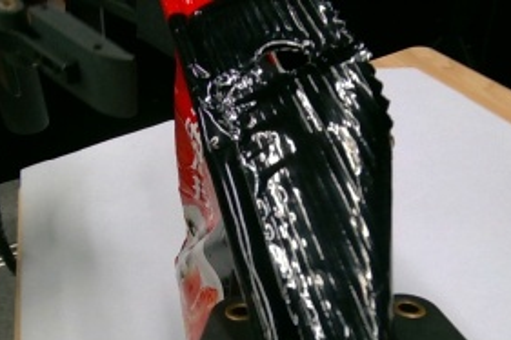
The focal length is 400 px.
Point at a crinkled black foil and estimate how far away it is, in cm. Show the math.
Pixel: (290, 182)
Edge pixels: (228, 236), (390, 193)
Size in pixels = sqrt((390 - 228)^2 + (236 - 193)^2) = 168 px
Real size ≈ 3.0 cm
Depth = focal length * real size / size in pixels = 400 * 3.0 / 168 = 7.1 cm
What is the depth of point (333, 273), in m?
0.065
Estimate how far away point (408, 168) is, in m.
0.394
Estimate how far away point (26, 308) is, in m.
0.331
